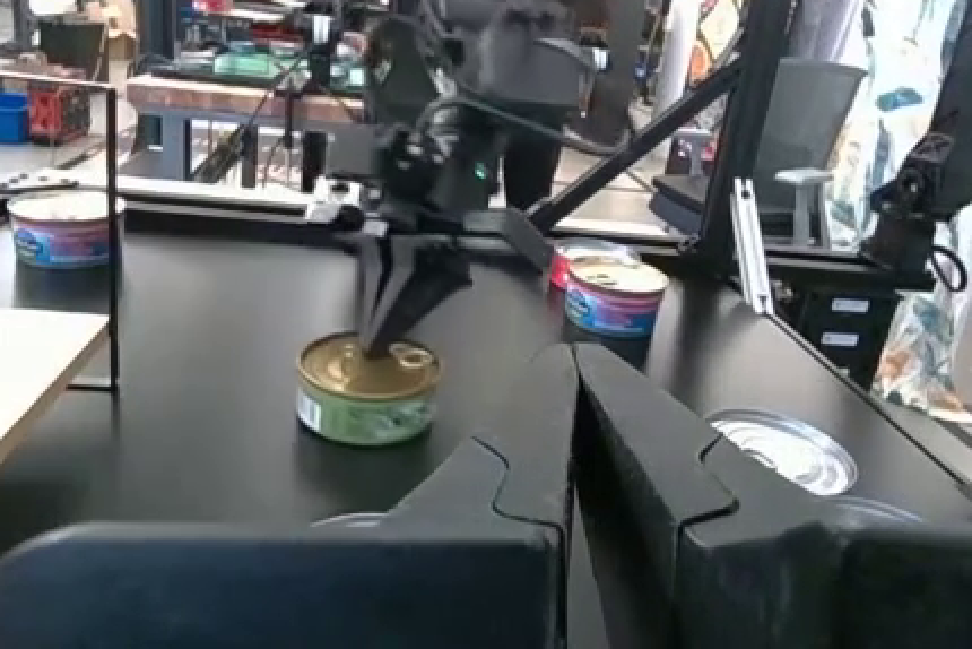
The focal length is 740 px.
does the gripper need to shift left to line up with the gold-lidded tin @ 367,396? yes
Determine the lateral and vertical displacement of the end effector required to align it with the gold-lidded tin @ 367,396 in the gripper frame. Go 96 millimetres left and 172 millimetres down.
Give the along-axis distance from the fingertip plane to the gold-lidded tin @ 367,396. 283 millimetres from the fingertips.
